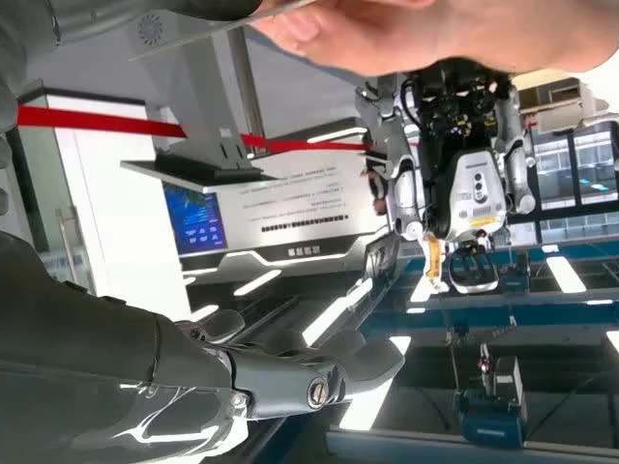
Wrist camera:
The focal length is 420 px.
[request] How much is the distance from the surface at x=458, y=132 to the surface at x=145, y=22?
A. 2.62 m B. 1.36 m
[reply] B
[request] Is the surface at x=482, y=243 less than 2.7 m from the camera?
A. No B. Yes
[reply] B
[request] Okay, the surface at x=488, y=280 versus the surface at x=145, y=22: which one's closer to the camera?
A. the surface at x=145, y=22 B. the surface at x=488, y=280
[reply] A
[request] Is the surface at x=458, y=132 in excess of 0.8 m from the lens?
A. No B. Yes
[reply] B
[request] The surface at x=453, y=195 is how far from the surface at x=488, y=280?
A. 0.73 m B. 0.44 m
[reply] B
